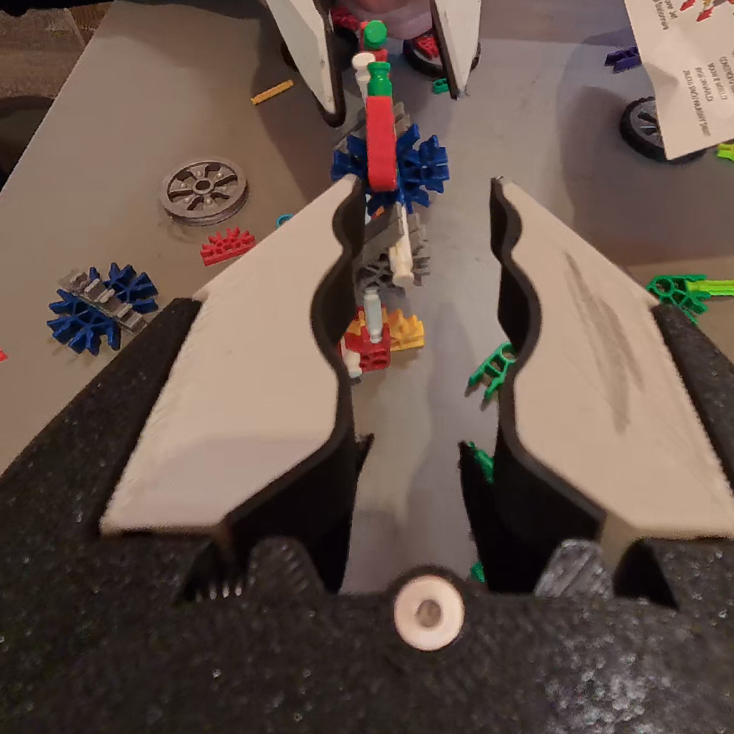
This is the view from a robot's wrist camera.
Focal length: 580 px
The distance separating the grey wheel seen at (203, 190) and the point at (505, 151) is roughly 14.8 cm.
The z-distance from the camera to the grey wheel seen at (203, 190) is 26.6 cm.
The point at (373, 74) is at a depth of 13.2 cm.
